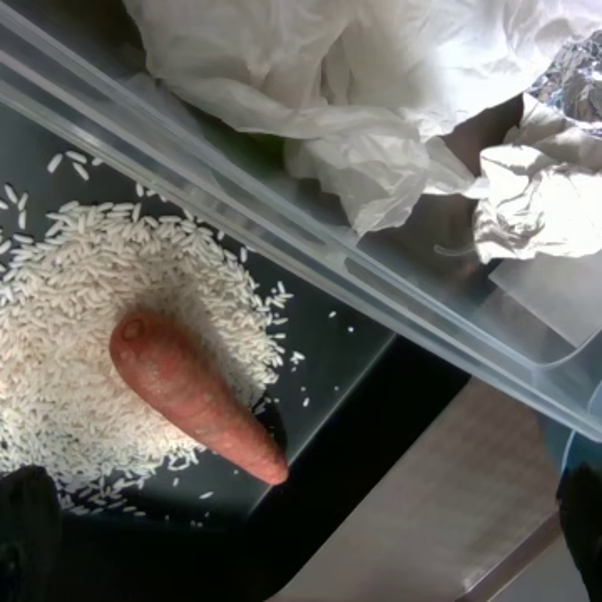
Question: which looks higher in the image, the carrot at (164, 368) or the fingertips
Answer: the carrot at (164, 368)

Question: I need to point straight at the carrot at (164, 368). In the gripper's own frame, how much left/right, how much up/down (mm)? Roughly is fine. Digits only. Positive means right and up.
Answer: -46, -28

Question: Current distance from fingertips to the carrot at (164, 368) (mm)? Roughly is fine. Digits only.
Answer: 98

